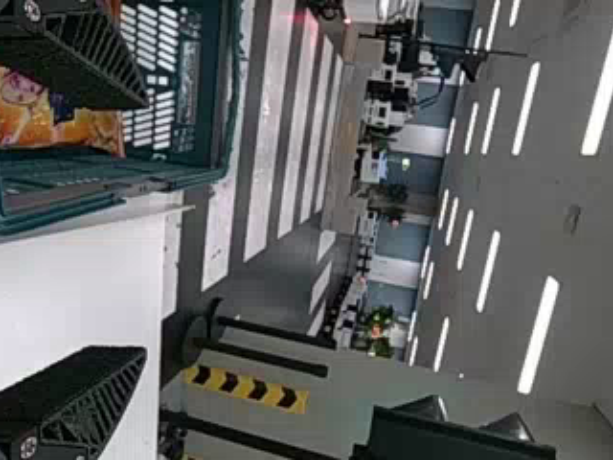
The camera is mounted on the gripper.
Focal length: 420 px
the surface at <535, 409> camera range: 272.3 cm
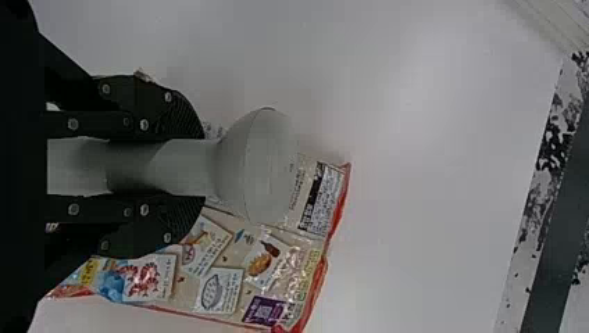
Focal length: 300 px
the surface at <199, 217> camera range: 21.0 cm
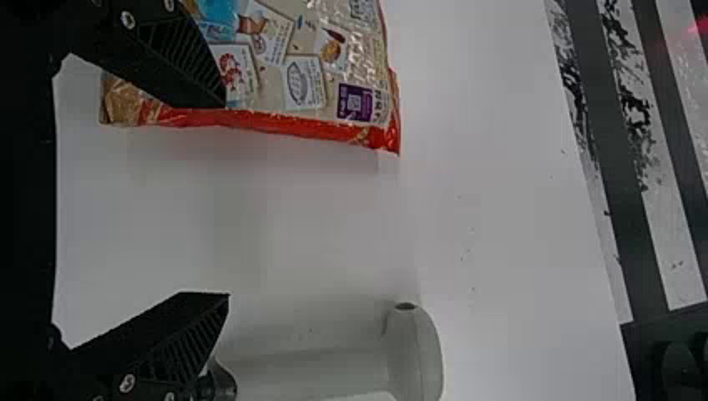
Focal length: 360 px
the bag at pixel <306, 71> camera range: 25.9 cm
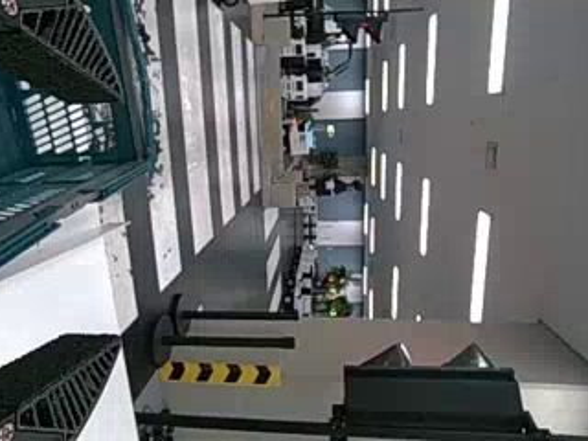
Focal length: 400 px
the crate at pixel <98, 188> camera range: 35.4 cm
